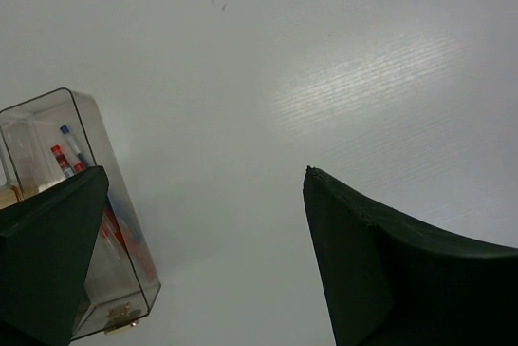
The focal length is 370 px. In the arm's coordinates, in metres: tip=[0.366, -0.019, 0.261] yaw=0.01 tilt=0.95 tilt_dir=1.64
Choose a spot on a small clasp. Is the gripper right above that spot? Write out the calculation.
Small clasp: at (118, 317)
Going straight down, the gripper lands at: (228, 164)
Gap right in the image ≈ -0.107 m
Gap up in the image ≈ -0.148 m
Image right, in the arm's axes = (cos(yaw), sin(yaw)) = (cos(0.01), sin(0.01)) = (1.000, 0.010)
Image up, in the arm's axes = (-sin(yaw), cos(yaw)) = (-0.010, 1.000)
Move = gap right × image right + gap up × image up = -0.107 × (1.000, 0.010) + (-0.148) × (-0.010, 1.000) = (-0.106, -0.149) m
New position = tip + move = (0.366, -0.019) + (-0.106, -0.149) = (0.260, -0.168) m
Length of the move = √((-0.106)² + (-0.149)²) = 0.183 m
Lined up (within 0.02 m)? 0.183 ≥ 0.02, so no
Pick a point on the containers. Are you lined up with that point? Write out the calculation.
Containers: at (105, 144)
Going straight down, the gripper lands at: (228, 164)
Gap right in the image ≈ -0.134 m
Gap up in the image ≈ 0.021 m
Image right, in the arm's axes = (cos(yaw), sin(yaw)) = (cos(0.01), sin(0.01)) = (1.000, 0.010)
Image up, in the arm's axes = (-sin(yaw), cos(yaw)) = (-0.010, 1.000)
Move = gap right × image right + gap up × image up = -0.134 × (1.000, 0.010) + 0.021 × (-0.010, 1.000) = (-0.134, 0.020) m
New position = tip + move = (0.366, -0.019) + (-0.134, 0.020) = (0.232, 0.001) m
Length of the move = √((-0.134)² + 0.020²) = 0.135 m
Lined up (within 0.02 m)? 0.135 ≥ 0.02, so no
